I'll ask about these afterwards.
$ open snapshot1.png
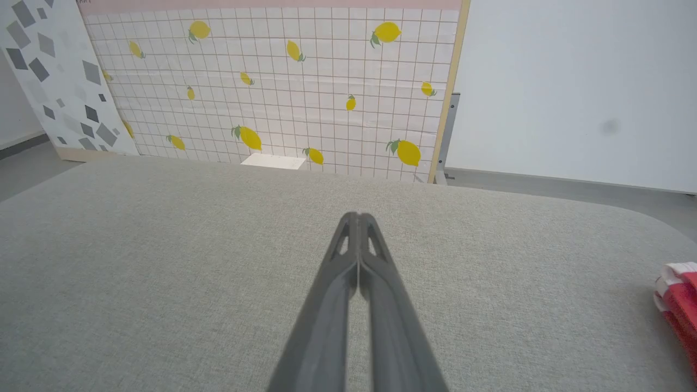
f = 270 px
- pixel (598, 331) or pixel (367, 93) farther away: pixel (367, 93)
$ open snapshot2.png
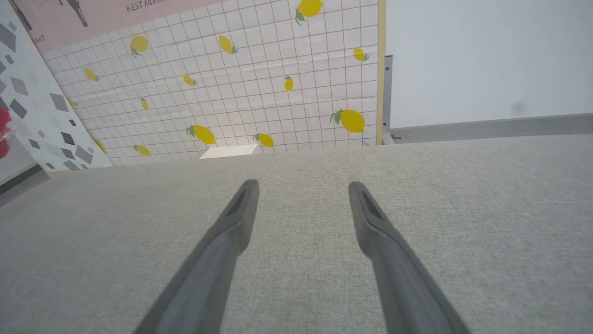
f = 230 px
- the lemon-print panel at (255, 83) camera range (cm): 79.2
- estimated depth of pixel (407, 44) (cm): 79.0
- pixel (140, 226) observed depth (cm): 24.4
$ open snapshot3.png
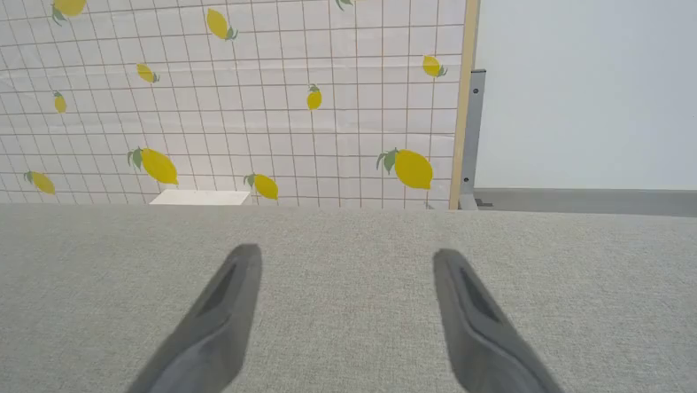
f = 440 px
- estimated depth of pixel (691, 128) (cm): 99.3
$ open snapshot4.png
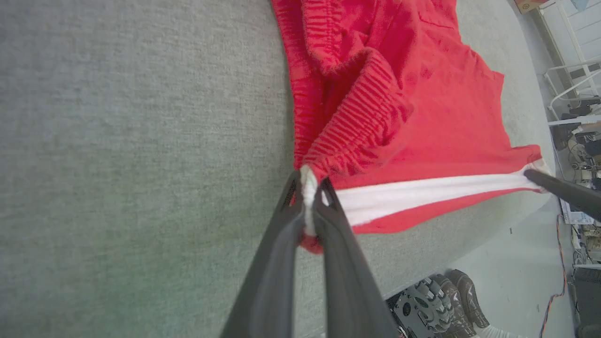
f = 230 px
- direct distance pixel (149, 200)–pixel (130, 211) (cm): 0.8
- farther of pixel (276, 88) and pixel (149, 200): pixel (276, 88)
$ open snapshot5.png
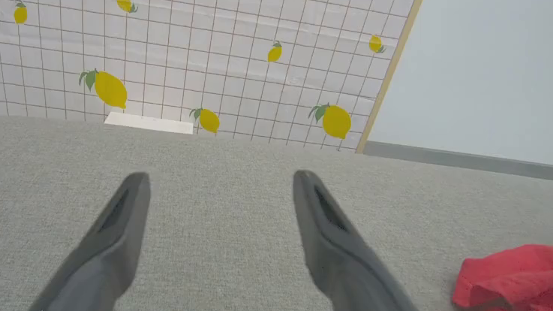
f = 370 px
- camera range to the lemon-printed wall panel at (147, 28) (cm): 82.5
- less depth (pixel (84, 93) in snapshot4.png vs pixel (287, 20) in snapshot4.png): pixel (84, 93) in snapshot4.png
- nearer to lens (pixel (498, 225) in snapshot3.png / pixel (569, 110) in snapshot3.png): pixel (498, 225) in snapshot3.png
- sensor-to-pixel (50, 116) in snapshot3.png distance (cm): 100.8
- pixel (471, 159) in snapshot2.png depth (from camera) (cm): 25.2
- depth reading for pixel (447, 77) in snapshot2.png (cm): 82.2
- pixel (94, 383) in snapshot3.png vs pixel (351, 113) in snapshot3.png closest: pixel (94, 383) in snapshot3.png
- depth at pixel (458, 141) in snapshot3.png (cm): 90.4
